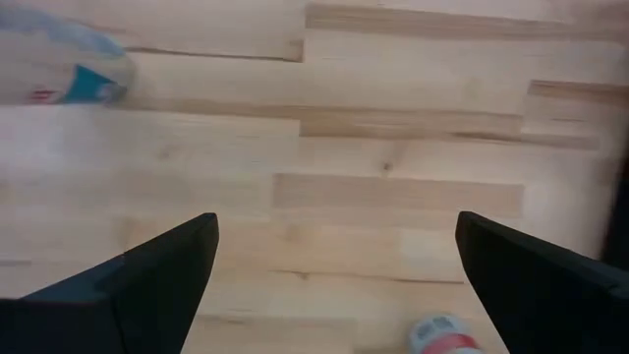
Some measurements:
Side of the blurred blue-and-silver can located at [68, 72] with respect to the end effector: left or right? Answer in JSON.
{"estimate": "left"}

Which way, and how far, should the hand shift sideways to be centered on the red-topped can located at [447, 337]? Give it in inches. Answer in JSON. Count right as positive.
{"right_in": 4.2}

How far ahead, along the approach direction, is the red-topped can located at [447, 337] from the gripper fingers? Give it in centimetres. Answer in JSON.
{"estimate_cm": 11.4}

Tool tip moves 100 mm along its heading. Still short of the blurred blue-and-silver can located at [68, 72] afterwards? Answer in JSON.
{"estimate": true}

